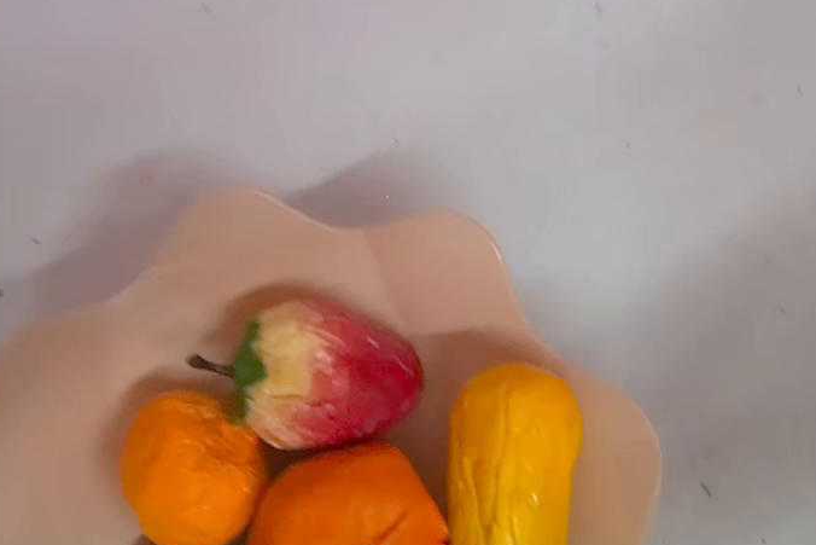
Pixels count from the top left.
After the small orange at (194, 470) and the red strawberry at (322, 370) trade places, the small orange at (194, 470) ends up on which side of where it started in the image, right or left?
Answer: right
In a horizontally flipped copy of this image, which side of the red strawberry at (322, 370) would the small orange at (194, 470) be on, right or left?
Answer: right
